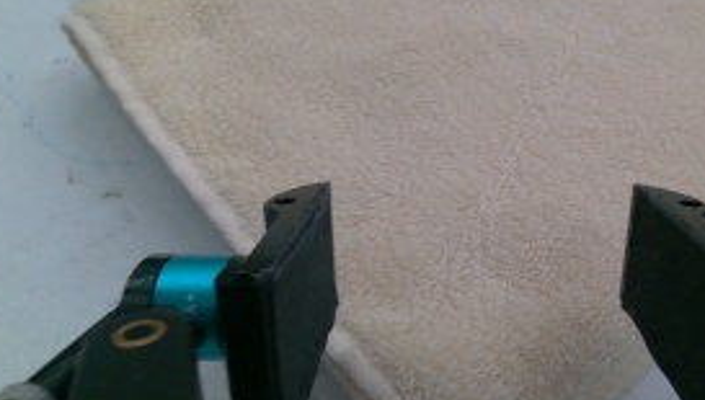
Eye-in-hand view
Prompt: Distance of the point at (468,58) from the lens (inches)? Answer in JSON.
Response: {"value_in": 6.5}

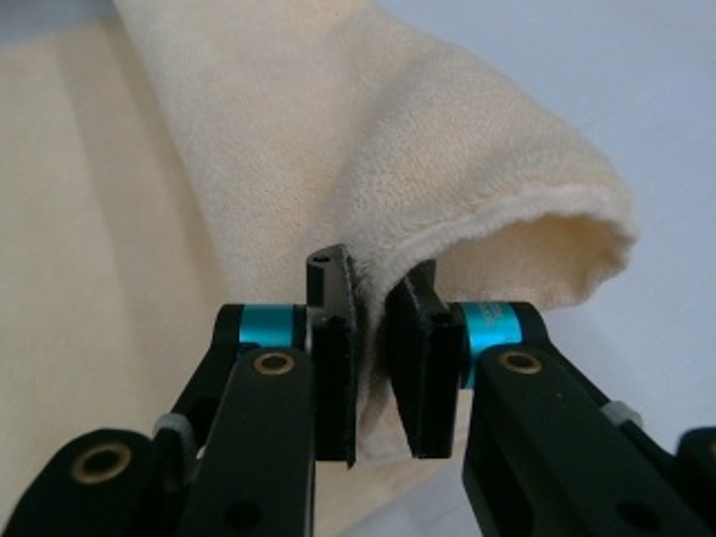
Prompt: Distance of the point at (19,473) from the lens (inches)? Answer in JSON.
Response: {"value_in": 6.6}

